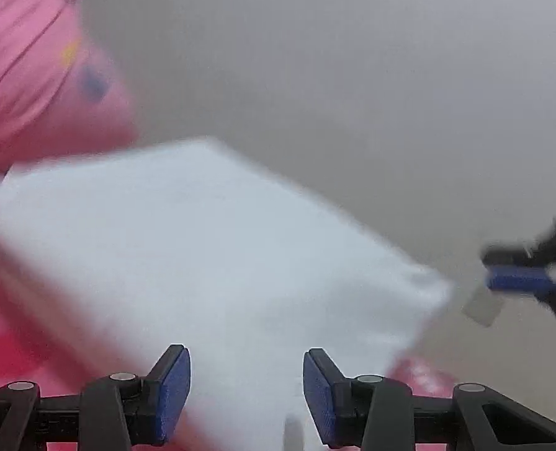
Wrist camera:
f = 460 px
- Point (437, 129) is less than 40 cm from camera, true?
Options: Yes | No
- No
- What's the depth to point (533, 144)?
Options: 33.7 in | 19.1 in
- 33.7 in
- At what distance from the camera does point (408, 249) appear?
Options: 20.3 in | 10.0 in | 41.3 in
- 41.3 in
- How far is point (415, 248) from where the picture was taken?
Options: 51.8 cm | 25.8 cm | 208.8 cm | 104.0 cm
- 104.0 cm
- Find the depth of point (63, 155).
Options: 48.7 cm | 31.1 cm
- 48.7 cm
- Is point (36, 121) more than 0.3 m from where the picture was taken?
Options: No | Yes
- Yes
